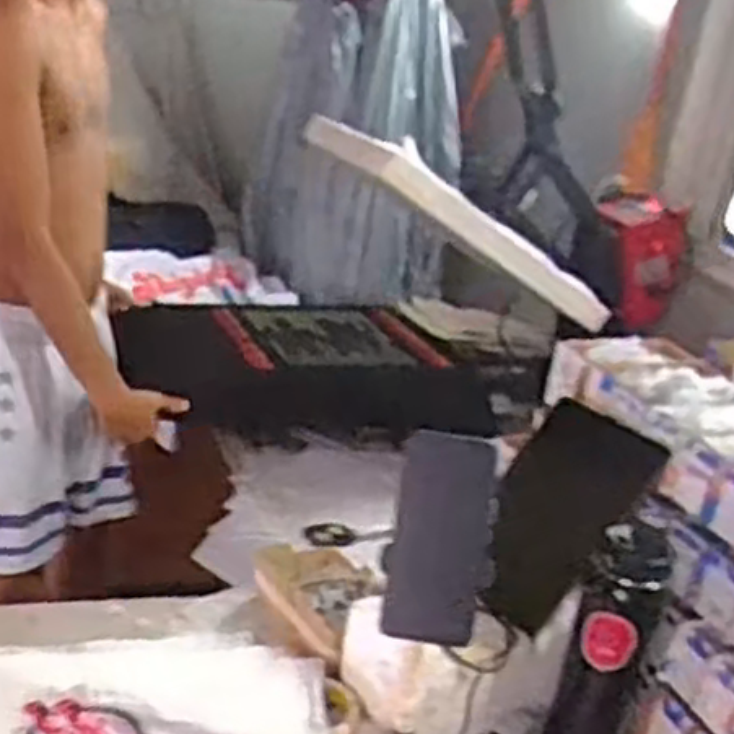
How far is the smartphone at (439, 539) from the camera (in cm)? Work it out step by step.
Opposite edges: (457, 435), (427, 644)
Physical size across the line of sight: about 17.0 cm
Apparent size = sqrt((457 - 427)^2 + (644 - 435)^2) = 211 px
Focal length: about 1130 px
Distance = focal length * physical size / apparent size = 1130 * 17.0 / 211 = 91.0 cm
